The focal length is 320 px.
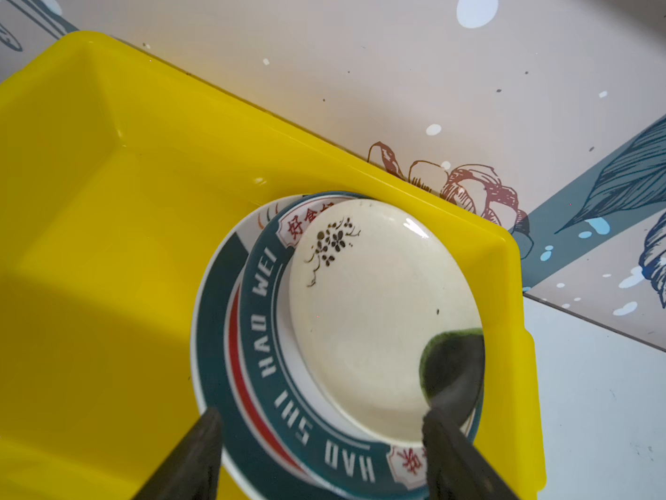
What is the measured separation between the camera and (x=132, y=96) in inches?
9.36

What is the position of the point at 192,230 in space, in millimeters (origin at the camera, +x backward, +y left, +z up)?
(-273, 123, 16)

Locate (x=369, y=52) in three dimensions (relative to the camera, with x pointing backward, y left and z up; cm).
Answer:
(-22.0, -2.5, 12.9)

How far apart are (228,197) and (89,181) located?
11.4cm

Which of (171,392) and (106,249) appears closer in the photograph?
(171,392)

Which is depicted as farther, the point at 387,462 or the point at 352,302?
the point at 352,302

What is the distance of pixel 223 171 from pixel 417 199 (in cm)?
16.6

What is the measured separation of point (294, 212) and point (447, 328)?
0.446 feet

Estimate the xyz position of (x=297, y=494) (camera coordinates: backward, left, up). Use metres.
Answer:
(-0.156, 0.018, -0.110)

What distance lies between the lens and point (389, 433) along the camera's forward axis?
0.175m

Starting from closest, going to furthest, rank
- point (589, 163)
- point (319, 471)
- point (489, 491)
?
1. point (489, 491)
2. point (319, 471)
3. point (589, 163)

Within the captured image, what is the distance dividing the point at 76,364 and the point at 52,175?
0.421 feet

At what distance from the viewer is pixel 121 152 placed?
0.918 feet

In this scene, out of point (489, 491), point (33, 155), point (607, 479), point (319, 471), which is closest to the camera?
point (489, 491)

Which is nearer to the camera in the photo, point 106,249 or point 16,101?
point 16,101

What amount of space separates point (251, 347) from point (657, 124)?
1.001ft

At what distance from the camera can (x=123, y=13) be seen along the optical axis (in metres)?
0.223

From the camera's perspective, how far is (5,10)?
0.235 m

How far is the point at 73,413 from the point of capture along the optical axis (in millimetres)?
199

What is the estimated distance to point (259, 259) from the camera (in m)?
0.187

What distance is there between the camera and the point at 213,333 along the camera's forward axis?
0.562ft

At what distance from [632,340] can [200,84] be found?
1.800 feet

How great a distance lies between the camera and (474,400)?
21.0cm
